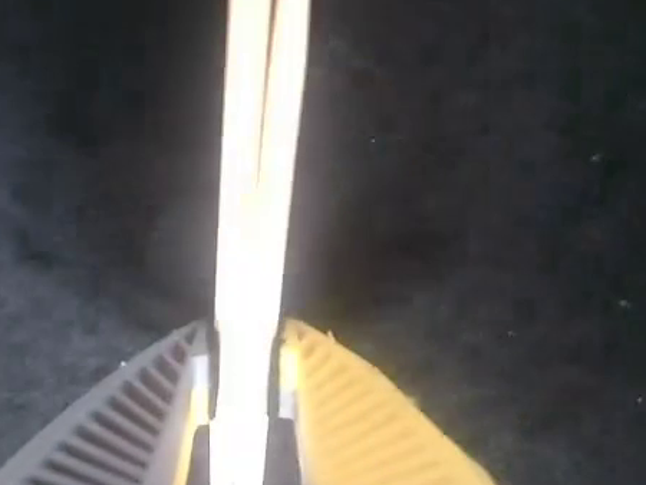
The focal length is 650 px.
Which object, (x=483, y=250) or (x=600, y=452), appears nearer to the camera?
(x=483, y=250)

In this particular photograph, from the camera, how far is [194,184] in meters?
0.11

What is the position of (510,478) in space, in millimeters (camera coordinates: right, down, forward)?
(39, 50, 140)

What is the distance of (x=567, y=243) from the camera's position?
11.7 cm

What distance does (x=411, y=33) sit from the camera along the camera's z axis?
0.10m

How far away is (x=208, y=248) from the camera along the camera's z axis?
0.367 ft

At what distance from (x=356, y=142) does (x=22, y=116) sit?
53 mm

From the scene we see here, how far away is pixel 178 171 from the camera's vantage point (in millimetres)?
106

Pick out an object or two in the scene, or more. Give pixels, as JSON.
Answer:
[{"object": "chopsticks", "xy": [260, 165]}]

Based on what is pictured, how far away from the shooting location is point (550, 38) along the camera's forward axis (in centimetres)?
10.1

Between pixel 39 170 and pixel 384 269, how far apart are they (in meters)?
0.06

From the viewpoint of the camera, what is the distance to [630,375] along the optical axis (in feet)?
0.43

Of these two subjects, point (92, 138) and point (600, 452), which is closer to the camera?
point (92, 138)

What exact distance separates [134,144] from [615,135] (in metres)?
0.08

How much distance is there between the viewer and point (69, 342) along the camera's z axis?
11.8cm

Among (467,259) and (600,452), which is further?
(600,452)

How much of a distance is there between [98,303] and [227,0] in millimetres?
57

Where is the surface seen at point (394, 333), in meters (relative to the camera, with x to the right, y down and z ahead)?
(0.013, 0.017, 0.122)
